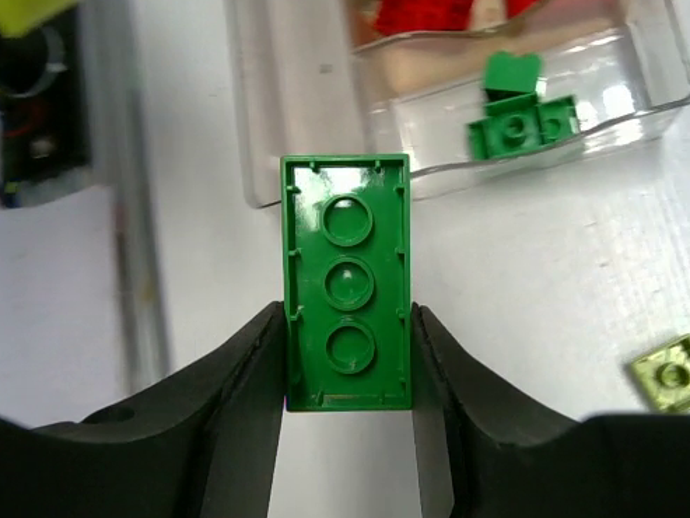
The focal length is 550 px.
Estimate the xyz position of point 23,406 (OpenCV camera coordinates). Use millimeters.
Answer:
(-249, 114, 434)

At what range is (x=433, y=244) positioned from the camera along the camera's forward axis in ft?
1.110

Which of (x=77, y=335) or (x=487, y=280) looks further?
(x=77, y=335)

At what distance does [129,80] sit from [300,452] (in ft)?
1.081

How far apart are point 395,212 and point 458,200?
21.5 centimetres

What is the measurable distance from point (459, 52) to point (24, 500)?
1.069 feet

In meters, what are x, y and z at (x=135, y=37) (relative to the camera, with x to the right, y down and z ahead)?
(-0.176, -0.187, 0.467)

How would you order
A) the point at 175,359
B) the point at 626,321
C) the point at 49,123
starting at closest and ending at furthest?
1. the point at 626,321
2. the point at 175,359
3. the point at 49,123

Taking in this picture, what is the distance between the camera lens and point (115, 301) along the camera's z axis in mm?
419

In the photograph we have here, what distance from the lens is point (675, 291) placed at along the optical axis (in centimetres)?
28.3

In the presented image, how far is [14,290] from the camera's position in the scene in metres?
0.460

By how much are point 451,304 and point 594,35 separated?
0.604ft

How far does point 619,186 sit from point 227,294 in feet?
0.857

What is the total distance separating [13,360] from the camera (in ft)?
1.465

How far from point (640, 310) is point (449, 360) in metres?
0.233

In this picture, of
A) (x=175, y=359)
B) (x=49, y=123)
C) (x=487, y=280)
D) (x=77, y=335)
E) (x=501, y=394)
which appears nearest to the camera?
(x=501, y=394)

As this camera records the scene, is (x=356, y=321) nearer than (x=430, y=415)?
No

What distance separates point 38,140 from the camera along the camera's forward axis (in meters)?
0.472

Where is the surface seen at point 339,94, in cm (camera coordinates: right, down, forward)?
(-0.4, -11.5, 38.2)

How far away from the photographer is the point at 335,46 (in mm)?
391

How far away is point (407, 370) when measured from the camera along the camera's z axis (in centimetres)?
13.0

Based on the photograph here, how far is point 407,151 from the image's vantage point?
0.353 metres

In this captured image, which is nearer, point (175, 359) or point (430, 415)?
point (430, 415)
